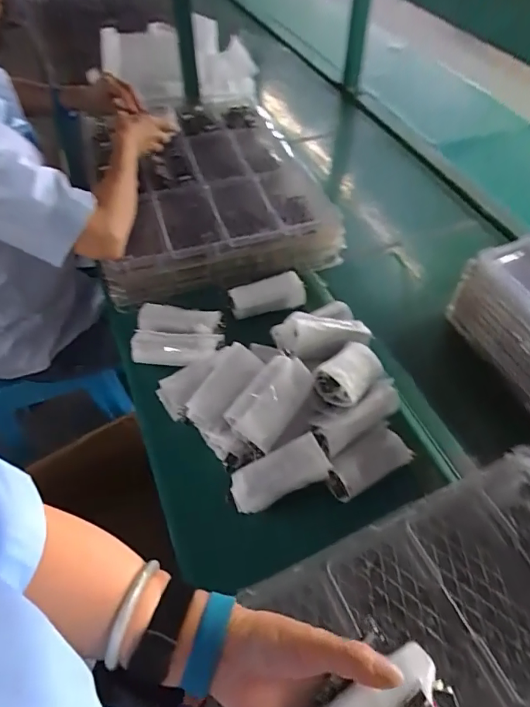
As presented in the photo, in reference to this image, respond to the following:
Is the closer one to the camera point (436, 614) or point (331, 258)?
point (436, 614)

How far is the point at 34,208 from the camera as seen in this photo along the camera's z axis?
2.003ft

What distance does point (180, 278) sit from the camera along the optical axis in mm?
742

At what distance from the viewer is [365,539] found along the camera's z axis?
0.470 meters

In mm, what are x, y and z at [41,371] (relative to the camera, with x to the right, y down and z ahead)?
(-465, 38, 945)

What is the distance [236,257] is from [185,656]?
573 millimetres

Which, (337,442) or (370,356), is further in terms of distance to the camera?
(370,356)

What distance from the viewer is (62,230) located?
0.654m

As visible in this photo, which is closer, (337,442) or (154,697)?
(154,697)

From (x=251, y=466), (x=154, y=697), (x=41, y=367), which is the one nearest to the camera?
(x=154, y=697)

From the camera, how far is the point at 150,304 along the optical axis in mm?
715

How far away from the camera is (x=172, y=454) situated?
2.159 ft

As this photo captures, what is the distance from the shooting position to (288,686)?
308mm

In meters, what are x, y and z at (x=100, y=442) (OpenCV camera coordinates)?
(-0.381, 0.206, 1.049)

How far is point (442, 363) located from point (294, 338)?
0.401 m

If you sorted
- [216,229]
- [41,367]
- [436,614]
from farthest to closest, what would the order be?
[41,367] → [216,229] → [436,614]

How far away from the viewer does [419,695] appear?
298 millimetres

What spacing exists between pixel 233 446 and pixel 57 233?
1.323 feet

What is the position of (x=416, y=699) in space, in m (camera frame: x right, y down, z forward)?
(0.099, 0.226, 0.296)

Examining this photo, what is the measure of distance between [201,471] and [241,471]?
0.143m

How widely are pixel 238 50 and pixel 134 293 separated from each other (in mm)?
757

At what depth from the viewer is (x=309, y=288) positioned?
752 mm

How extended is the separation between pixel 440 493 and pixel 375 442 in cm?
9.6
